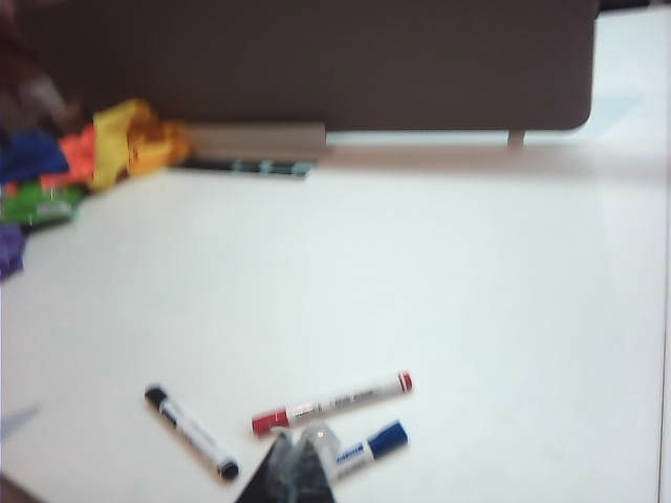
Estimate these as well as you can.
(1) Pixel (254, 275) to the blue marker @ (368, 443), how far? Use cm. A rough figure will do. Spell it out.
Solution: Thirty centimetres
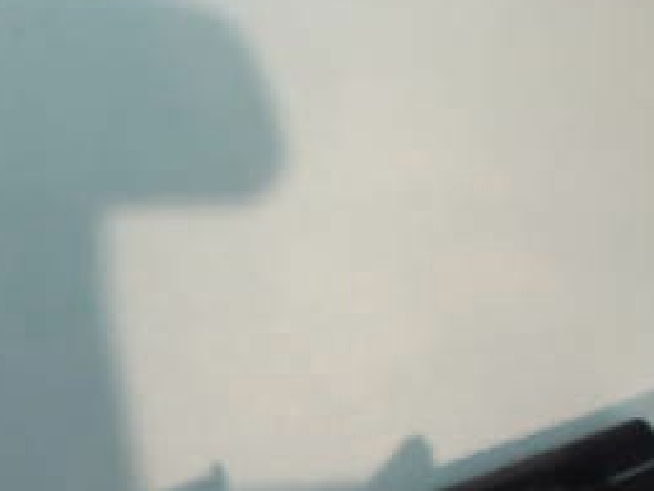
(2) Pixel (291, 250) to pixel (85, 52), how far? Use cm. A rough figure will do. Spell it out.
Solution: Three centimetres
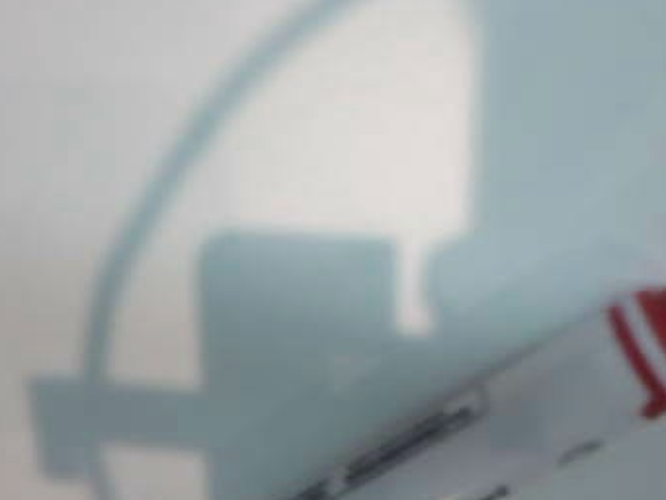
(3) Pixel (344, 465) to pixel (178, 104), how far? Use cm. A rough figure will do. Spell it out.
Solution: Six centimetres
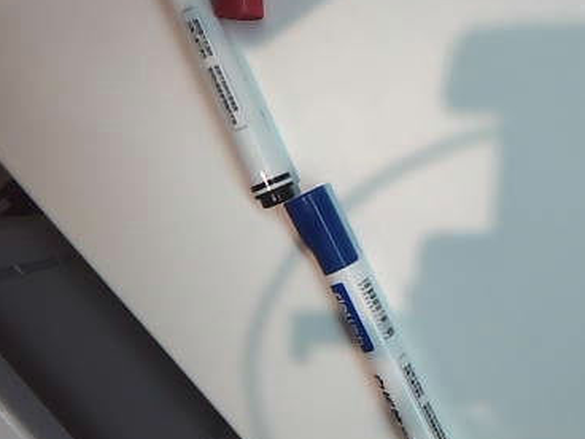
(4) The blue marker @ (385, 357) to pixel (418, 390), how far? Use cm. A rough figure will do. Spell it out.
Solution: Two centimetres
